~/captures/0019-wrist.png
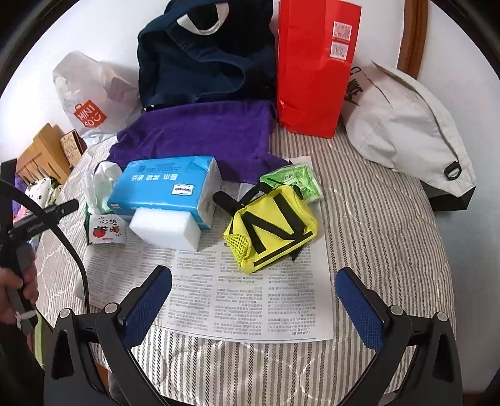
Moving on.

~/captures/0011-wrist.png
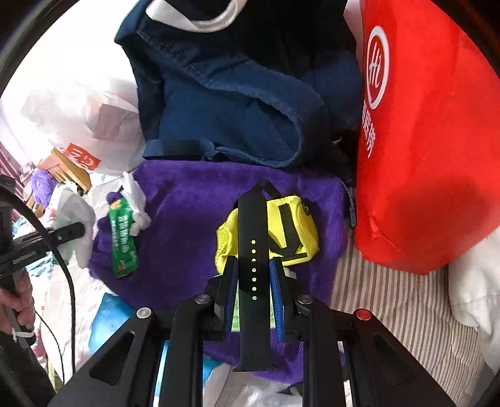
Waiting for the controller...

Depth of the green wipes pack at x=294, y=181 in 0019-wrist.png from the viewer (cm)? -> 25
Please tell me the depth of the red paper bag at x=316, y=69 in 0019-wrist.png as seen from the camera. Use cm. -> 23
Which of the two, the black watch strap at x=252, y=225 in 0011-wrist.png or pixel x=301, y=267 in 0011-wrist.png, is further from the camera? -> pixel x=301, y=267 in 0011-wrist.png
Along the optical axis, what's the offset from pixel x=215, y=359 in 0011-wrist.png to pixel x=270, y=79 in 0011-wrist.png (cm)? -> 3
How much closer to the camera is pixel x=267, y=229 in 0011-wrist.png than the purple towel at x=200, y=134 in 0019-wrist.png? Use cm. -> 23
